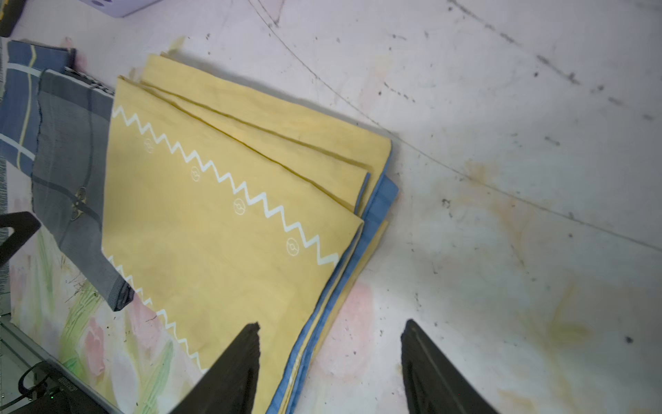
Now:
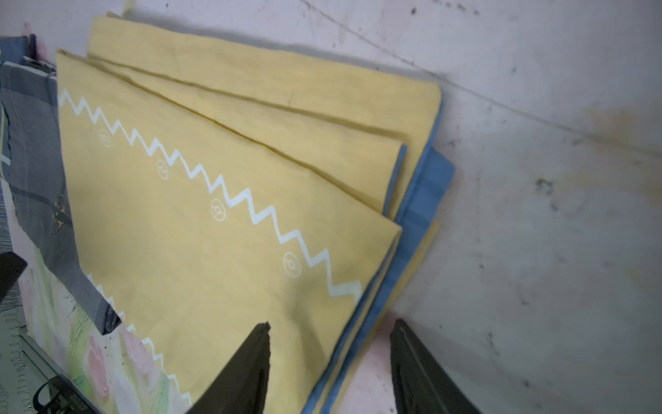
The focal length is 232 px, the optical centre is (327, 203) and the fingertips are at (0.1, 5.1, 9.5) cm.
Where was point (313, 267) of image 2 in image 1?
[307, 248]
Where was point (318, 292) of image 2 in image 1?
[310, 263]
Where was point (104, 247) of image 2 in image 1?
[133, 233]
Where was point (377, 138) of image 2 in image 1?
[353, 167]
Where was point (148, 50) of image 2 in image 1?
[195, 87]
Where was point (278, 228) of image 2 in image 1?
[284, 220]
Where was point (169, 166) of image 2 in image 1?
[201, 171]
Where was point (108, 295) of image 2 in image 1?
[128, 274]
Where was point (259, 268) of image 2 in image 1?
[267, 250]
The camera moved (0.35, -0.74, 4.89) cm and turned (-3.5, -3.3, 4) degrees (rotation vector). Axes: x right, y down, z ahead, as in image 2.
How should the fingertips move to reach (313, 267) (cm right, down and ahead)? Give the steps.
Same point in image 1: (307, 248)
Lens distortion: small
With the camera's turn undone = (307, 248) rotated by (3.5, 3.3, -4) degrees = (323, 234)
Shift in y = 234 - 267 = -33 px
Pixels from centre = 234 - 203 = 31 px
Depth = (focal length × move down - pixels from centre × move ahead) / shift = (232 × (-0.74) - 31 × 4.89) / (-33) = (-171.68 - 151.59) / (-33) = -323.27 / (-33) = 9.8 cm
Right of the camera ≈ -0.6 cm
Down from the camera ≈ 2.5 cm
Offset = (right, down, depth) - fingertips = (-0.6, 2.5, 9.8) - (0.1, 5.1, 9.5) = (-0.7, -2.6, 0.3) cm
Would the fingertips close on that exact spot? no
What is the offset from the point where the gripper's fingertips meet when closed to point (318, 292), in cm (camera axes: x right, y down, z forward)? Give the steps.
Same point in image 1: (310, 263)
Lens distortion: small
With the camera's turn undone = (310, 263) rotated by (3.5, 3.3, -4) degrees = (327, 249)
Shift in y = 249 - 292 = -43 px
Pixels from centre = 249 - 203 = 46 px
Depth = (focal length × move down - pixels from centre × move ahead) / shift = (232 × (-0.74) - 46 × 4.89) / (-43) = (-171.68 - 224.94) / (-43) = -396.62 / (-43) = 9.2 cm
Right of the camera ≈ -0.4 cm
Down from the camera ≈ 3.3 cm
Offset = (right, down, depth) - fingertips = (-0.4, 3.3, 9.2) - (0.1, 5.1, 9.5) = (-0.5, -1.8, -0.3) cm
Would the fingertips close on that exact spot? maybe
